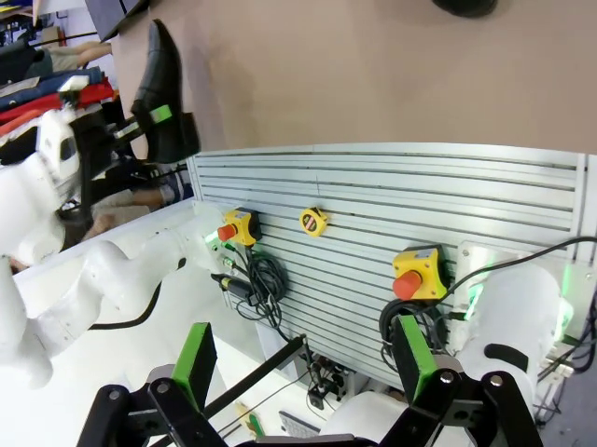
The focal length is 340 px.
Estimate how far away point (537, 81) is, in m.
0.245
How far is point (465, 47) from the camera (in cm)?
28.1
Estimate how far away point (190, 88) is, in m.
0.620
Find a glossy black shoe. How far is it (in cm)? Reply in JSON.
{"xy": [173, 139], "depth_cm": 54.1}
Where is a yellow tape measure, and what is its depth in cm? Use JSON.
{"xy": [313, 221], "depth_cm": 71.2}
